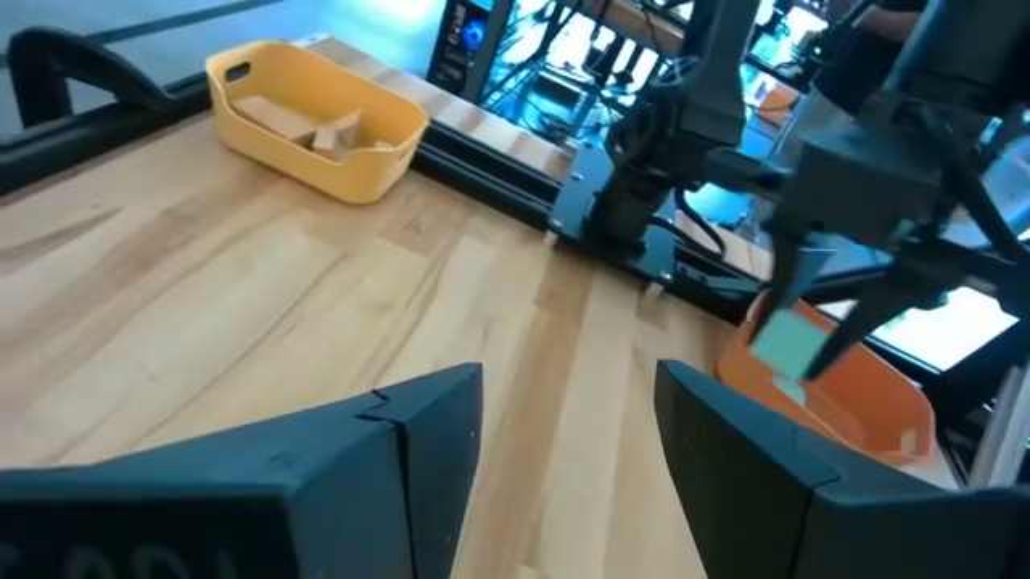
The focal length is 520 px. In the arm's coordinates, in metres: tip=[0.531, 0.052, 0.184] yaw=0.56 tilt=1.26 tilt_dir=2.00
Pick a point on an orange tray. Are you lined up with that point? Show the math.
Orange tray: pixel (863, 407)
Where the gripper would land if lowered vertically: below the image
Error right in the image ≈ 0.357 m
Error up in the image ≈ 0.204 m
Image right, in the arm's axes = (cos(yaw), sin(yaw)) = (cos(0.56), sin(0.56)) = (0.847, 0.531)
Image up, in the arm's axes = (-sin(yaw), cos(yaw)) = (-0.531, 0.847)
Move = error right × image right + error up × image up = 0.357 × (0.847, 0.531) + 0.204 × (-0.531, 0.847) = (0.194, 0.362) m
Goal = tip + move = (0.531, 0.052) + (0.194, 0.362) = (0.725, 0.414) m
Distance to move = √(0.194² + 0.362²) = 0.411 m
Lined up (within 0.02 m)? 0.411 ≥ 0.02, so no
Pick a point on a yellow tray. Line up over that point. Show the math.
Yellow tray: pixel (277, 71)
Where the gripper would land if lowered vertically: below the image
Error right in the image ≈ -0.183 m
Error up in the image ≈ 0.387 m
Image right, in the arm's axes = (cos(yaw), sin(yaw)) = (cos(0.56), sin(0.56)) = (0.847, 0.531)
Image up, in the arm's axes = (-sin(yaw), cos(yaw)) = (-0.531, 0.847)
Move = error right × image right + error up × image up = -0.183 × (0.847, 0.531) + 0.387 × (-0.531, 0.847) = (-0.360, 0.231) m
Goal = tip + move = (0.531, 0.052) + (-0.360, 0.231) = (0.171, 0.283) m
Distance to move = √((-0.360)² + 0.231²) = 0.428 m
Already lined up (within 0.02 m)? 0.428 ≥ 0.02, so no
